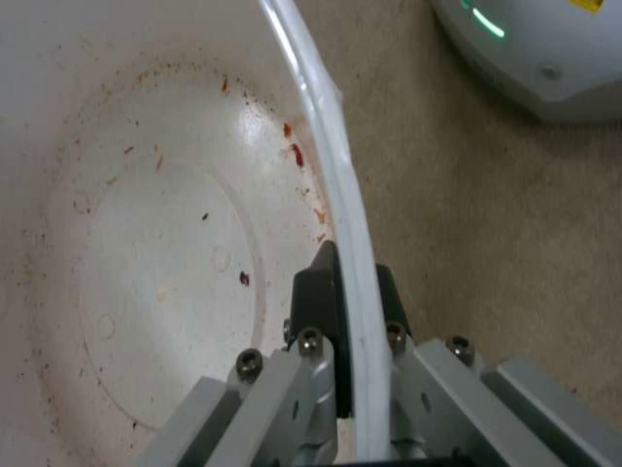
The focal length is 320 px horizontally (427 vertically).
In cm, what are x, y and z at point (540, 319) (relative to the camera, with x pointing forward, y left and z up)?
(59.4, -43.4, -12.2)

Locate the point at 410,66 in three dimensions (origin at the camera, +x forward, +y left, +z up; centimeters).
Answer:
(68.5, -21.7, 27.0)

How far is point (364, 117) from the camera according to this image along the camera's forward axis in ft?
2.352

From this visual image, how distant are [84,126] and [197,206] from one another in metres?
0.079

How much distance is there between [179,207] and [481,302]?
61.6 cm

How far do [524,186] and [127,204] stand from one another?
0.670 m

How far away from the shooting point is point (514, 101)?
593 mm

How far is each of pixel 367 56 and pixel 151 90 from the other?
61.6 centimetres

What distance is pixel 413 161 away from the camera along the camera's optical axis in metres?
0.680

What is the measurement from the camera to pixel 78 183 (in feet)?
0.652

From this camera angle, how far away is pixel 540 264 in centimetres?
59.6

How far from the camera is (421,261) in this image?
2.200ft

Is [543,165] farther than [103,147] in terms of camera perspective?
Yes

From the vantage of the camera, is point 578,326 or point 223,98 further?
point 578,326

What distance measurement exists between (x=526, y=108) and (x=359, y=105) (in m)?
0.321

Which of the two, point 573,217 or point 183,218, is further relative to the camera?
point 573,217

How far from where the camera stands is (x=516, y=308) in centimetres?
60.9

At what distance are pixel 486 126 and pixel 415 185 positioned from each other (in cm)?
16.0

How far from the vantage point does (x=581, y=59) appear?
428mm

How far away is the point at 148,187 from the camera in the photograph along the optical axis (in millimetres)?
201

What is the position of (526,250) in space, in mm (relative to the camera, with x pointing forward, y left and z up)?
(605, -415, -24)
